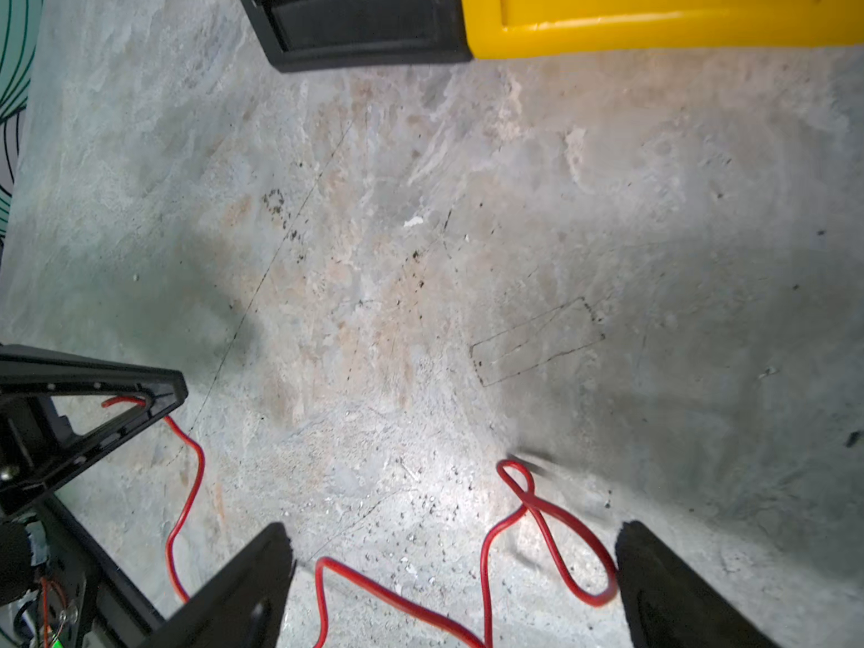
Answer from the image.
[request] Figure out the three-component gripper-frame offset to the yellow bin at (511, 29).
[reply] 1 inch right, then 5 inches up, then 4 inches forward
